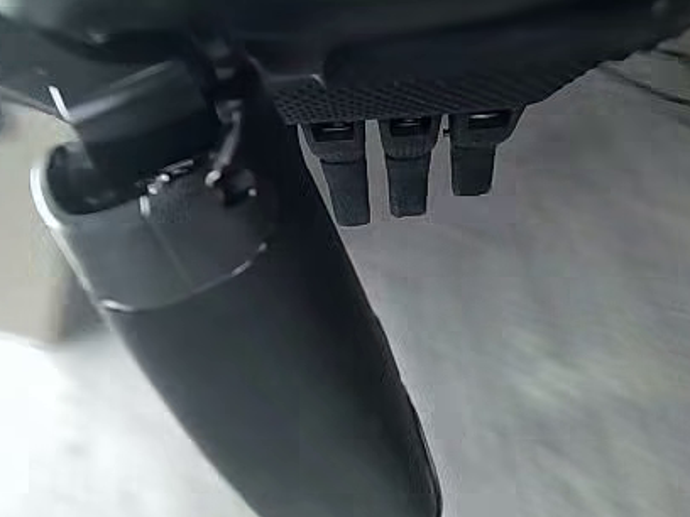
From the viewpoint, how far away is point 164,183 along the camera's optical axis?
6.1cm

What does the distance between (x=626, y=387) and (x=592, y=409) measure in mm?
45

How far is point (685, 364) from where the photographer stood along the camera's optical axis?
54.7 cm

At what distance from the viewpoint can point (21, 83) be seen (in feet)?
0.19

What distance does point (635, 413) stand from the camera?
558 millimetres

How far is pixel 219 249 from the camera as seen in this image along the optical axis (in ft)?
0.20

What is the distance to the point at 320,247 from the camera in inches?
2.73

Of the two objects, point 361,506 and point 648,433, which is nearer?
point 361,506

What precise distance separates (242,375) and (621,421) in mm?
614

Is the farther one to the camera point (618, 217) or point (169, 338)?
point (618, 217)

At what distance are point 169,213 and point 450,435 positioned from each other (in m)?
0.67

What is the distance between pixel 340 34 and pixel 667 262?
0.66 meters

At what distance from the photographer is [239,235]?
0.06m

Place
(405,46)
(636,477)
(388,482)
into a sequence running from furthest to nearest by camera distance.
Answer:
(636,477) → (388,482) → (405,46)

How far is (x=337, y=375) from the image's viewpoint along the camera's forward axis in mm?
72

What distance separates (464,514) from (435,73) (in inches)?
25.89

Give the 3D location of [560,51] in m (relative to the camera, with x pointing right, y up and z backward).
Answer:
(0.026, 0.025, -0.061)

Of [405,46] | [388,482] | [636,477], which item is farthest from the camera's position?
[636,477]

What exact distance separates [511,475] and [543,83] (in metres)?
0.63

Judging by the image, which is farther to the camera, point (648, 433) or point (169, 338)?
point (648, 433)

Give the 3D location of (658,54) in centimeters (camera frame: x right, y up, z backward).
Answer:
(42.7, 27.8, -69.2)

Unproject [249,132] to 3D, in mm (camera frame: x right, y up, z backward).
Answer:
(-12, 16, -63)

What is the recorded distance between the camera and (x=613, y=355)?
58.8cm
